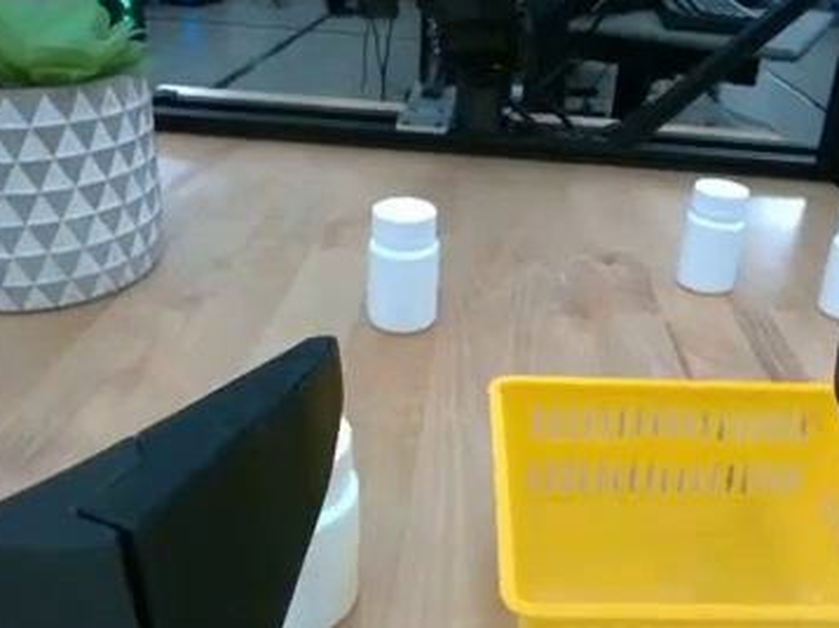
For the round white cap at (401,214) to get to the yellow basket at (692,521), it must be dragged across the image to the right.
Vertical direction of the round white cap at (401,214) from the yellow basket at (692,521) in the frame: up
